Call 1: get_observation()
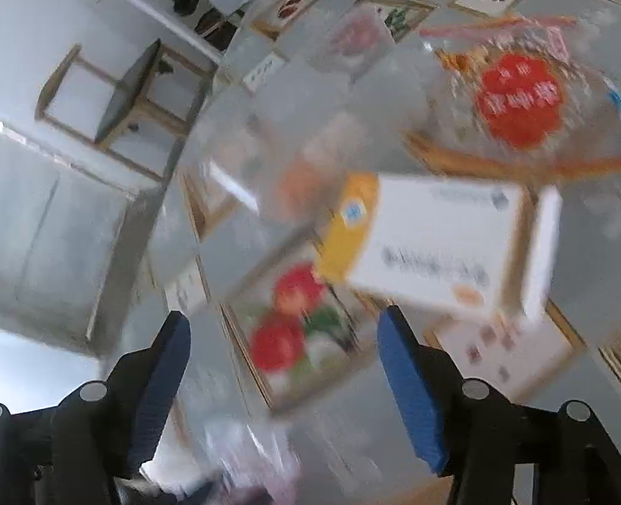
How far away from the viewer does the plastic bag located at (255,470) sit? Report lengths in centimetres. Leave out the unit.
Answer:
20.9
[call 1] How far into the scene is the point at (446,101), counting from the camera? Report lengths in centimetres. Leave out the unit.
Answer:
23.9
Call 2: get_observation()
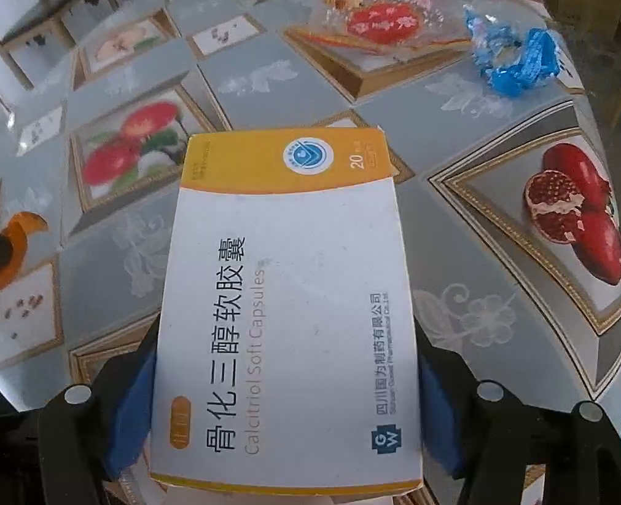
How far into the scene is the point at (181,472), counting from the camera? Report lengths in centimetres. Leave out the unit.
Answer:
7.9
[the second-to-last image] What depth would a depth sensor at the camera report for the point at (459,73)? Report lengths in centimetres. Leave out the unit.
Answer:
23.8
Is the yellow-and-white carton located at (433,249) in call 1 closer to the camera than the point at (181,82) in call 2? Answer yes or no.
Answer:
Yes
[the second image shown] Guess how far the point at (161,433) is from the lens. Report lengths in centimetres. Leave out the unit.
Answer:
8.3
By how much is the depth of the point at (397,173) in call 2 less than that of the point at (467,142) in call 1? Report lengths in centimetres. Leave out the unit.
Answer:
2.8
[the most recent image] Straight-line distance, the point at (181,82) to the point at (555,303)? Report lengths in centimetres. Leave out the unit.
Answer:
29.7
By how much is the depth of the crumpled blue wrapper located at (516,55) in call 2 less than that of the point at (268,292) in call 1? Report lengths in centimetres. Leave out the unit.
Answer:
10.3
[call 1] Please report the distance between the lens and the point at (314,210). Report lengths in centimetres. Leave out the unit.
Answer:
28.2
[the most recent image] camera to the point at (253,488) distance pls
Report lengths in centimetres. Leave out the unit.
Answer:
7.8
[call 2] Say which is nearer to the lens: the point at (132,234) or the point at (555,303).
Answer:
point at (555,303)
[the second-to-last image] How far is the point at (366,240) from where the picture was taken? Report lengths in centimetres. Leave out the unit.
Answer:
20.2
